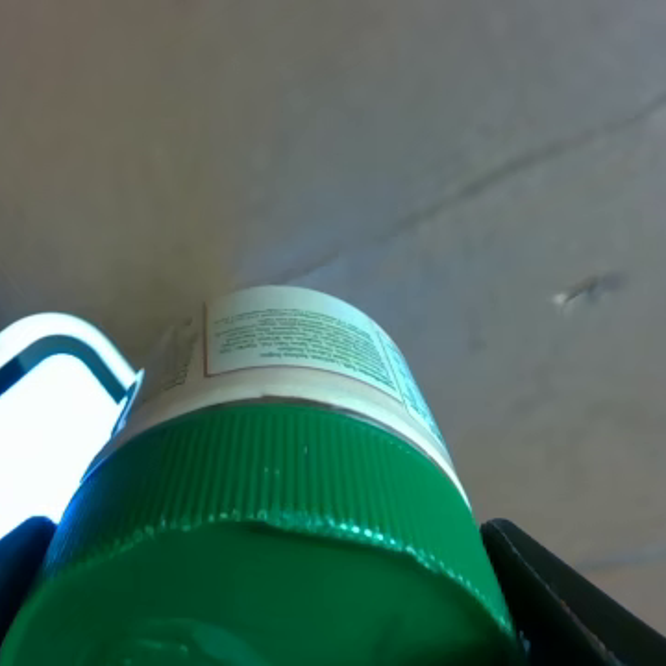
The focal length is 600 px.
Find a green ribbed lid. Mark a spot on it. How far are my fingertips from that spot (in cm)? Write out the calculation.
Where the fingertips would meet: at (272, 551), depth ≈ 9.5 cm
Green ribbed lid: at (269, 537), depth ≈ 6.4 cm
Ahead = object depth - fingertip depth = 6.4 - 9.5 = -3.1 cm
Right of the fingertips ≈ 0.0 cm
Down from the fingertips ≈ -1.3 cm
Distance = sqrt(ahead^2 + right^2 + down^2) = sqrt((-3.1)^2 + 0.0^2 + (-1.3)^2) = 3.4 cm
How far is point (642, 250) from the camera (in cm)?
17.8
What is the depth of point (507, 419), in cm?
20.8
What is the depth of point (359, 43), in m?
0.190
